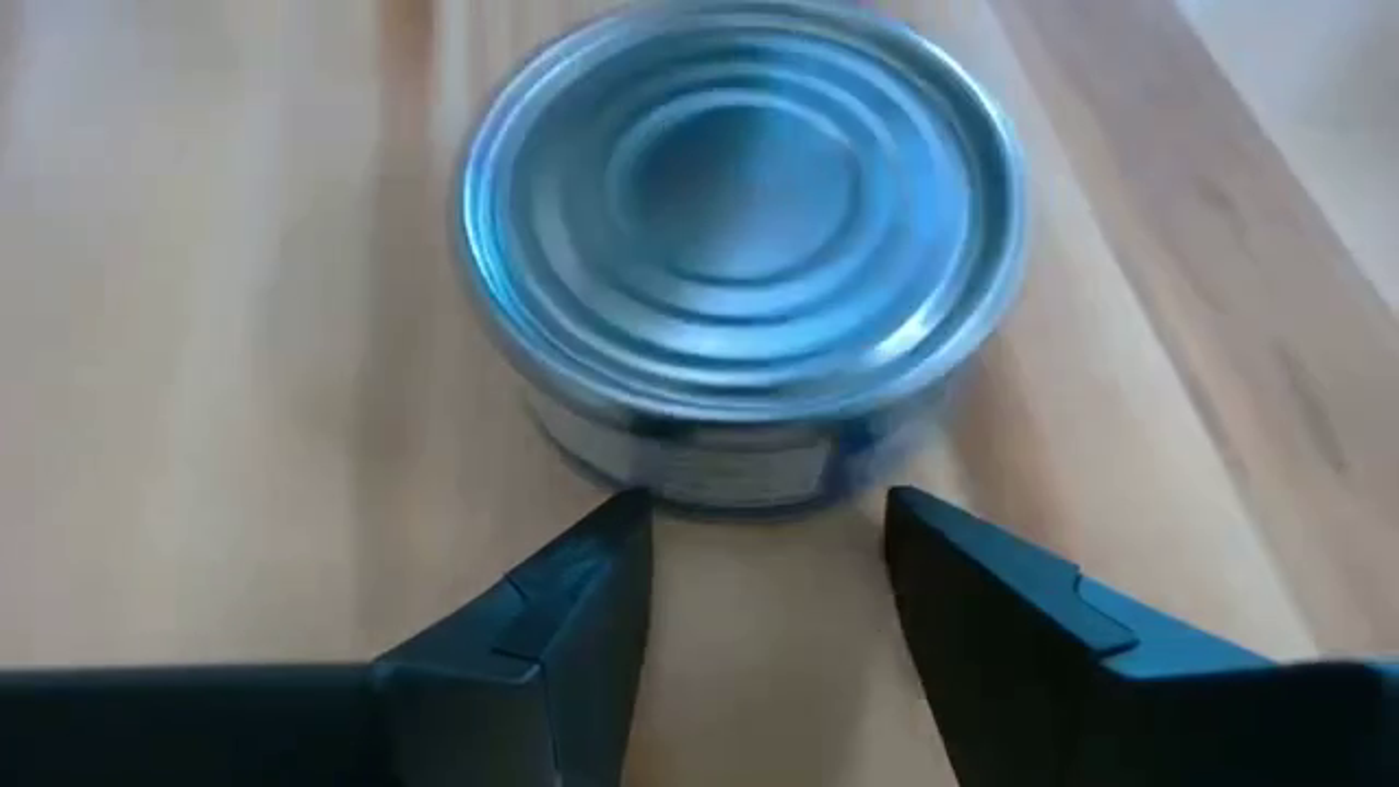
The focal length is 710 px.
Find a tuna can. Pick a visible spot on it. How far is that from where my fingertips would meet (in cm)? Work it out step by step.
Where the fingertips would meet: at (783, 517), depth ≈ 10.9 cm
Tuna can: at (739, 215), depth ≈ 10.1 cm
Forward = object depth - fingertip depth = 10.1 - 10.9 = -0.8 cm
Right of the fingertips ≈ -0.7 cm
Down from the fingertips ≈ -4.4 cm
Straight-line distance = sqrt(forward^2 + right^2 + down^2) = sqrt((-0.8)^2 + (-0.7)^2 + (-4.4)^2) = 4.5 cm
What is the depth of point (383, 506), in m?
0.12
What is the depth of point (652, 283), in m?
0.10
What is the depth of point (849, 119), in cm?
10.8
